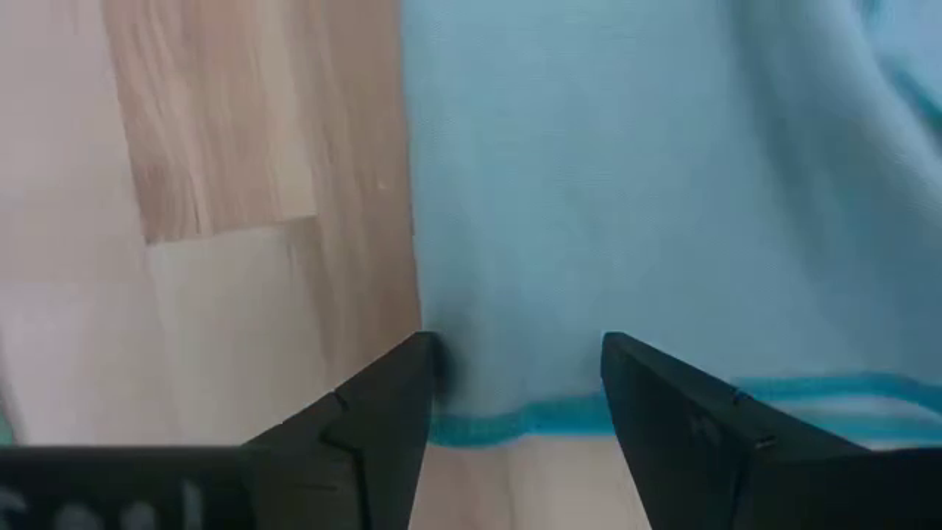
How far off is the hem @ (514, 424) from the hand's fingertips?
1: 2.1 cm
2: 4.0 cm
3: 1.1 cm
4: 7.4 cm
1

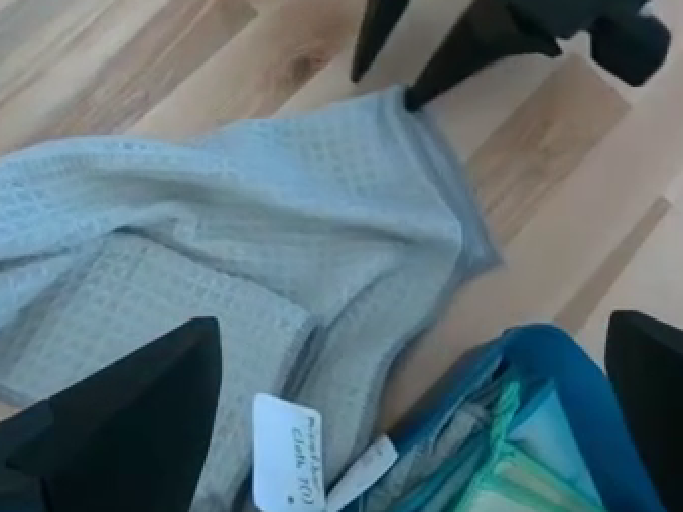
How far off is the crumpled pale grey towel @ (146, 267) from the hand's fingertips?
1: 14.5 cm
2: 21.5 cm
2

